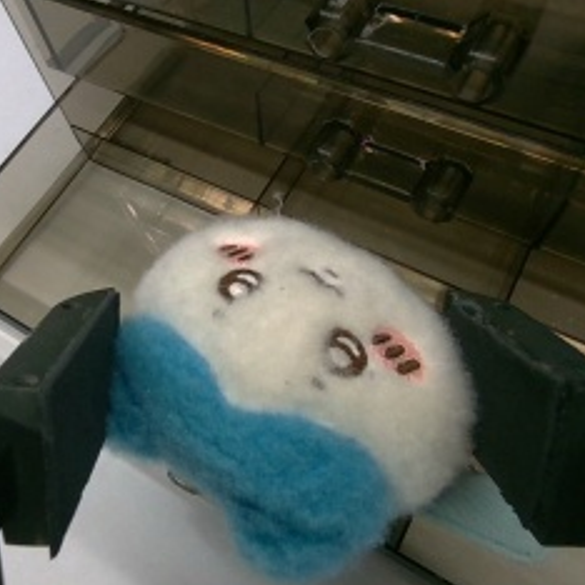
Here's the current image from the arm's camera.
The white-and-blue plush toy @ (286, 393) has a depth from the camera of 7.1 cm.
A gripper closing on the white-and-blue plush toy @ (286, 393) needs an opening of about 5.4 cm.
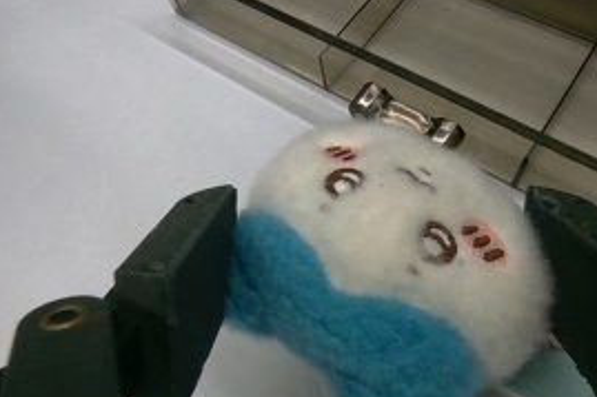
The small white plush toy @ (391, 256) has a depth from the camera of 7.0 cm.
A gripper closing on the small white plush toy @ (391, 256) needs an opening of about 5.1 cm.
